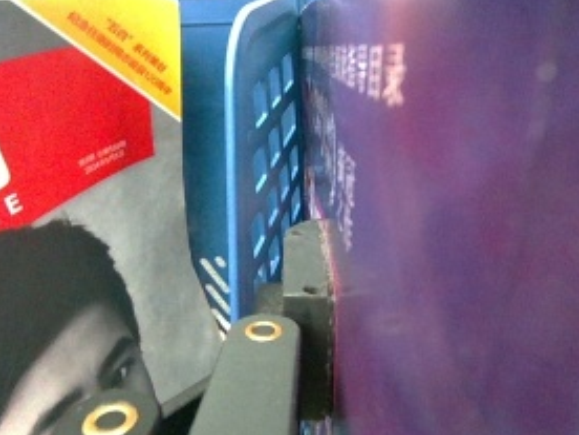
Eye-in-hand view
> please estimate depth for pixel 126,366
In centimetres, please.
19.6
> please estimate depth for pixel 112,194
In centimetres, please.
17.9
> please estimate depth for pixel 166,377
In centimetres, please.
22.1
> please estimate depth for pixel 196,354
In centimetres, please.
24.5
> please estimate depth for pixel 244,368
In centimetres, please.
7.3
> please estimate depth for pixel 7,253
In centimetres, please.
14.4
